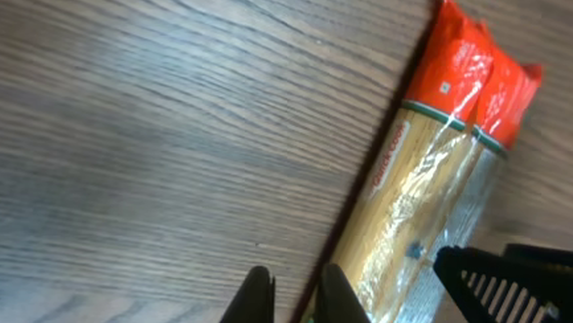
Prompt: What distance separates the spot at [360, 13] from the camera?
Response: 23.5 cm.

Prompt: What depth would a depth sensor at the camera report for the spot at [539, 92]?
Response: 30.6 cm.

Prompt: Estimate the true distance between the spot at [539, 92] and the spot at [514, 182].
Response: 6.8 cm.

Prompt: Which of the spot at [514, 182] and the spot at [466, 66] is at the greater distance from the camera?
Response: The spot at [514, 182].

